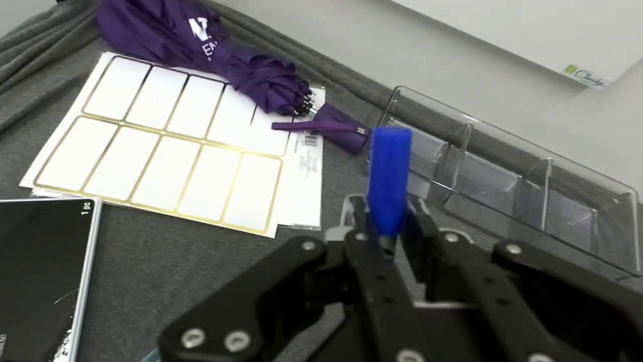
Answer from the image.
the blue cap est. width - 1.7 centimetres.
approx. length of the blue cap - 4.7 centimetres.
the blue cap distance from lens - 15.6 centimetres.
